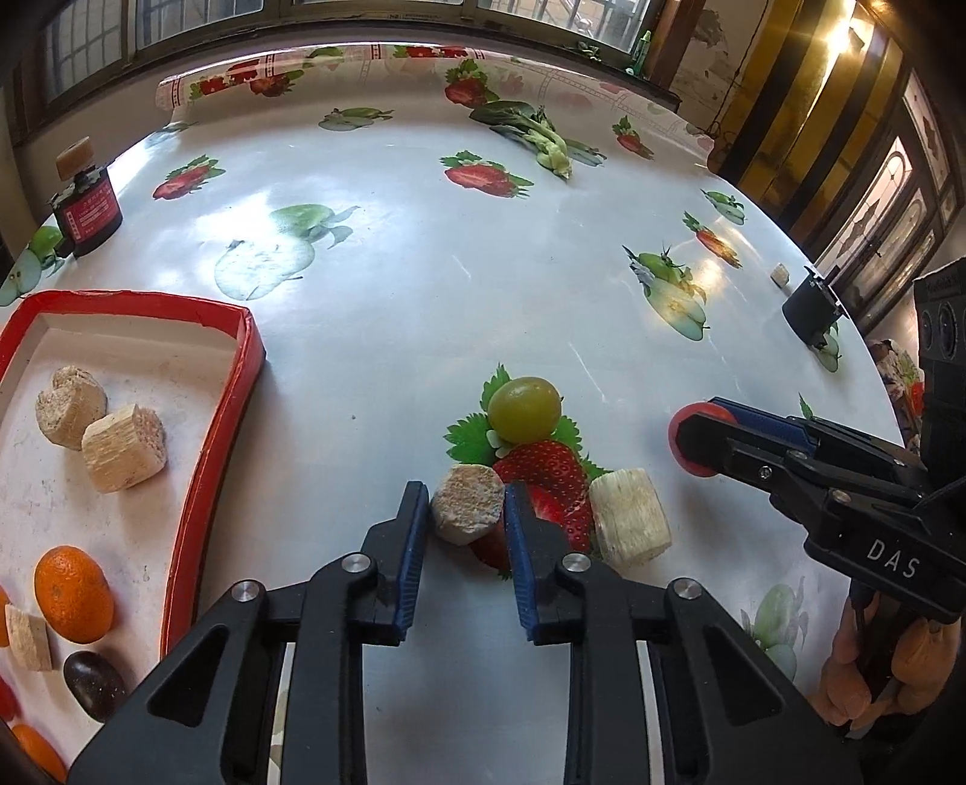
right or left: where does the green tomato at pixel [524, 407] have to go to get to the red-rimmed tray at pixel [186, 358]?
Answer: left
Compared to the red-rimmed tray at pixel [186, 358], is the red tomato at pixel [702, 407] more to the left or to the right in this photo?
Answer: right
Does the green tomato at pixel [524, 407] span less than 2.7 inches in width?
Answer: Yes
